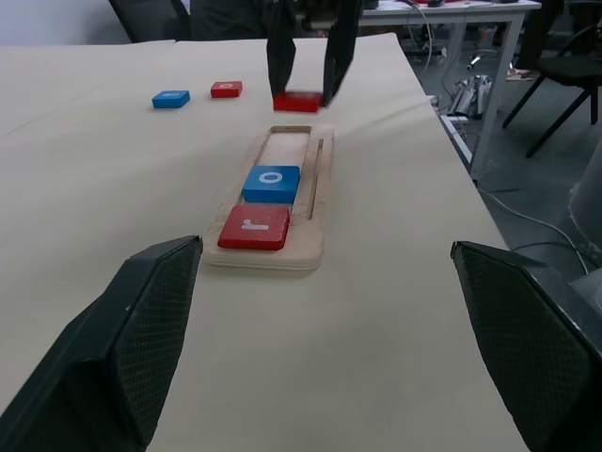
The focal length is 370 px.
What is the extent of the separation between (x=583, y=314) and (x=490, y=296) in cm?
2.2

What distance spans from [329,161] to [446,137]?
0.11m

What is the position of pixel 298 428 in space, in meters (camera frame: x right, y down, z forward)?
(0.000, 0.060, 0.110)

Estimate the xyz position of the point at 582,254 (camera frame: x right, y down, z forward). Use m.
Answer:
(0.845, 0.079, 1.090)

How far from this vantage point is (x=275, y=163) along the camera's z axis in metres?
0.25

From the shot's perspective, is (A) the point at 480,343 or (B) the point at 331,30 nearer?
(A) the point at 480,343

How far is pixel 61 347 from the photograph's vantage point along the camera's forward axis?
58mm

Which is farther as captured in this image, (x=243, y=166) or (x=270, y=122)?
(x=270, y=122)

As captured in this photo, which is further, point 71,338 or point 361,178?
point 361,178

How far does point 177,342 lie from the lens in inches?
3.28

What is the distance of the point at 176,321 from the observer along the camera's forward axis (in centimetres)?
8.3

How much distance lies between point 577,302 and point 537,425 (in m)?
0.02

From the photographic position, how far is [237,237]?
173 mm

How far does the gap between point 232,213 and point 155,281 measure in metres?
0.12

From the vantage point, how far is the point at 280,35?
25.7cm

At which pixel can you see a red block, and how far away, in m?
(227, 88), 0.383 m

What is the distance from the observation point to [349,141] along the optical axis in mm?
289

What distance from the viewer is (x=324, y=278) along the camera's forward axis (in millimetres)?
171
